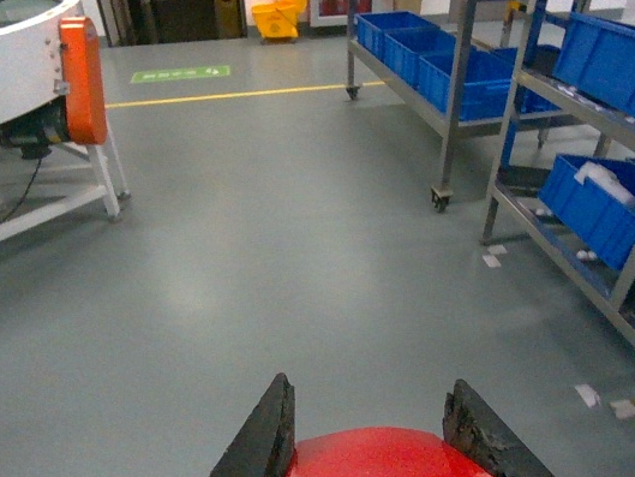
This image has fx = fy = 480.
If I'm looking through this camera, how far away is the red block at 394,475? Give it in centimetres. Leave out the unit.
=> 7.0
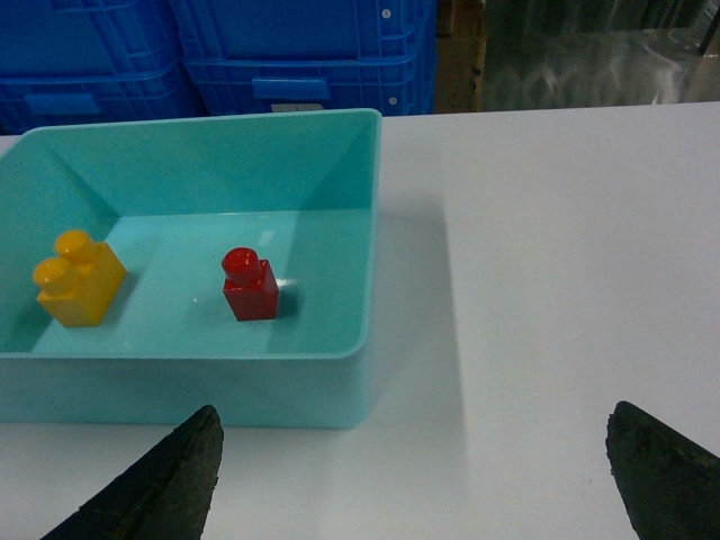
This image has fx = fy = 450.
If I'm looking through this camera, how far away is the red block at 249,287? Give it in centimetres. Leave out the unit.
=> 33.1
